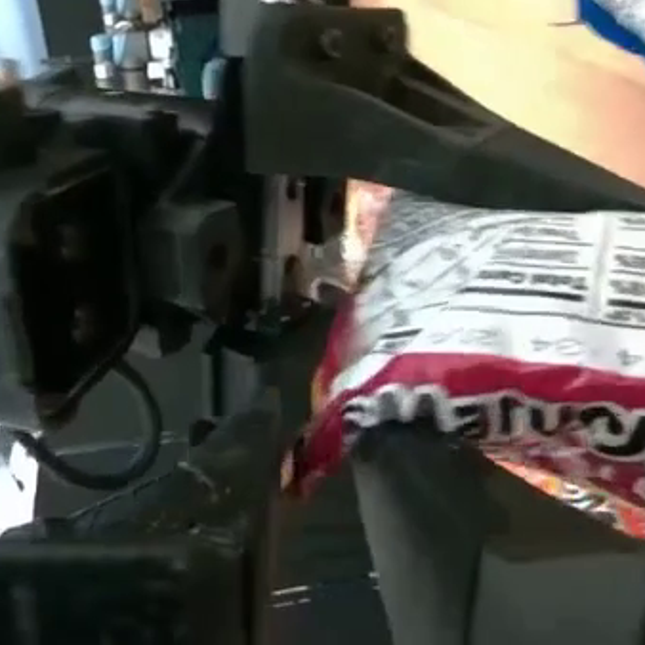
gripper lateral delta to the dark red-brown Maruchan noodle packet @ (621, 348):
Right 4.3 centimeters
